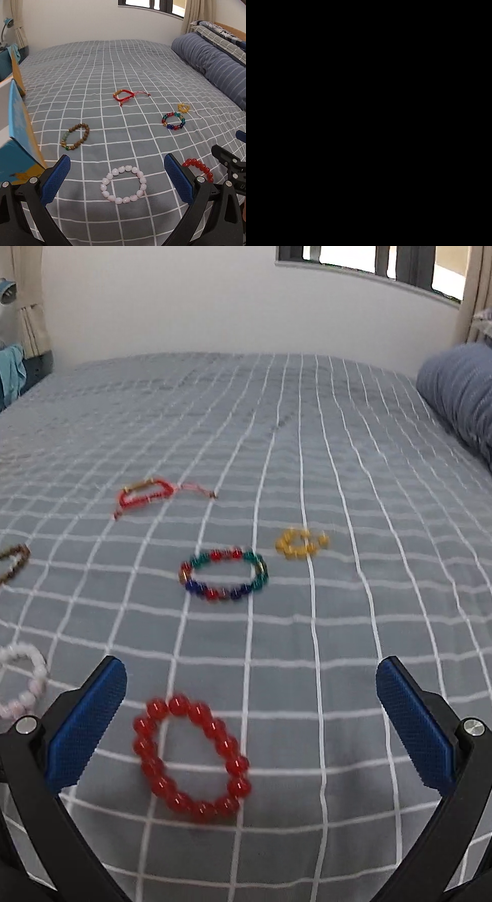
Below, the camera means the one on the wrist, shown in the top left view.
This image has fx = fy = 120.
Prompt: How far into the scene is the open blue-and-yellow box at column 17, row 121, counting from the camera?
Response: 12.5 centimetres

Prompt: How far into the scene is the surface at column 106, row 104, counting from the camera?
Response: 30.9 centimetres

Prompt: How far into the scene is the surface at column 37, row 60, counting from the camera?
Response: 67.0 centimetres

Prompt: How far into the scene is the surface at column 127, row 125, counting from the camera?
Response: 25.7 centimetres

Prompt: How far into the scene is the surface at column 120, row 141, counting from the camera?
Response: 22.9 centimetres

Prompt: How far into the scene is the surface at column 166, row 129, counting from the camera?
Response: 25.8 centimetres

